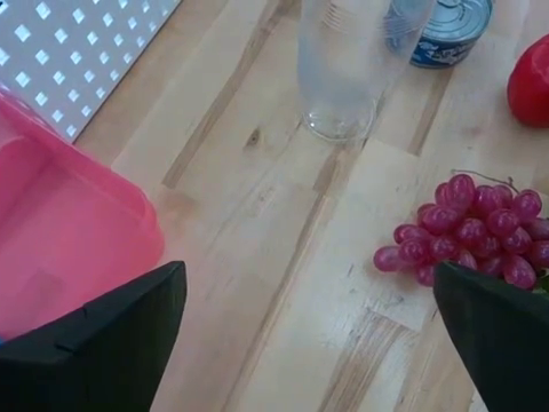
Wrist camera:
if the white basket located at (53, 49) stays where it is, does the gripper have to go left to line up with it?
Yes

Which lateral direction increases the gripper's distance from the blue-labelled tin can located at (456, 24)?
Left

The blue-labelled tin can located at (456, 24) is fixed in place; which horizontal direction should the pink bin located at (36, 234) be shifted to reach it?
Right

Would the fingertips end up short of the pink bin located at (36, 234) if the gripper moved forward exactly 90 mm?
Yes

